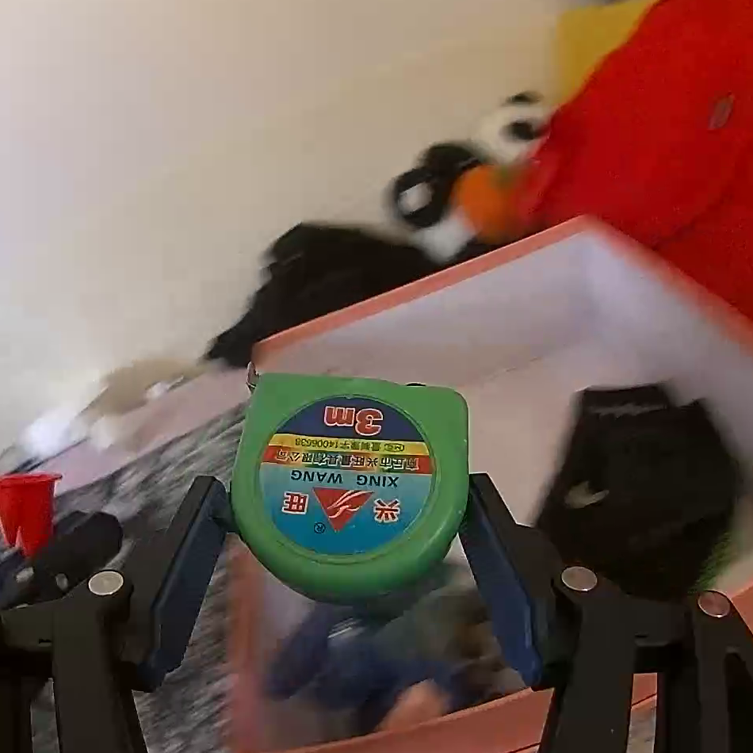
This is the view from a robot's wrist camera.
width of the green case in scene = 0.05 m
